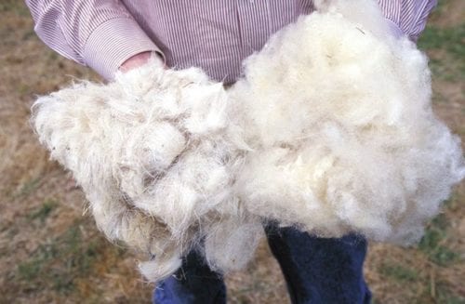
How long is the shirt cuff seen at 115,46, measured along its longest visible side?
About 11 cm.
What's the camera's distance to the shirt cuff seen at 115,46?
About 132 cm.
